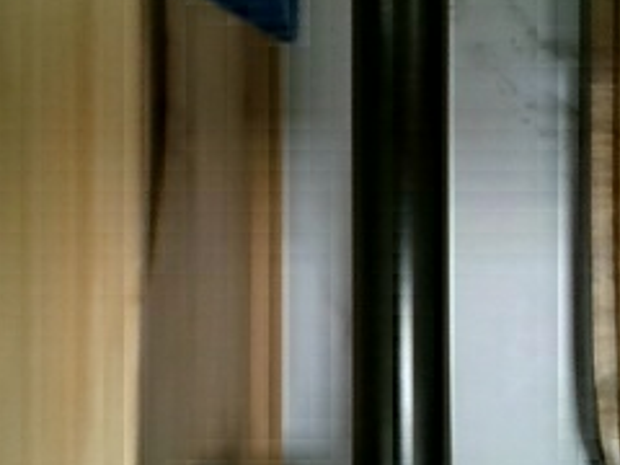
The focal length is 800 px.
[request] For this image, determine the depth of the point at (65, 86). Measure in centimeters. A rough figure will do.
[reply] 14
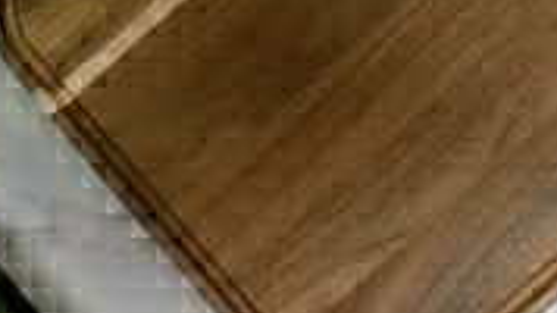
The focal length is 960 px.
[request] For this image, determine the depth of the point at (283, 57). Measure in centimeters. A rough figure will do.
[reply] 46
